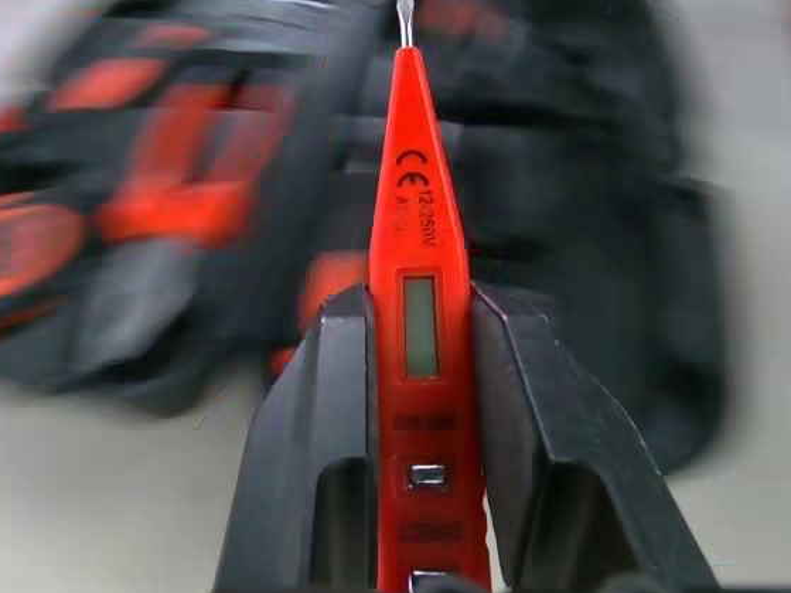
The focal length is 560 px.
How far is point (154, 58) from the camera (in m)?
0.257
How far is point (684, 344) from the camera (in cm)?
15.8
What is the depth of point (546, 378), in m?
0.067
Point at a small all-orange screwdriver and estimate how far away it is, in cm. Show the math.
Location: (418, 314)
Endpoints: (371, 293), (469, 290)
Size in the image = √((469 - 371)² + (293 - 290)²) = 98 px
Actual size ≈ 1.6 cm
Distance from the camera = focal length · actual size / size in the image = 560 · 1.6 / 98 = 9.1 cm
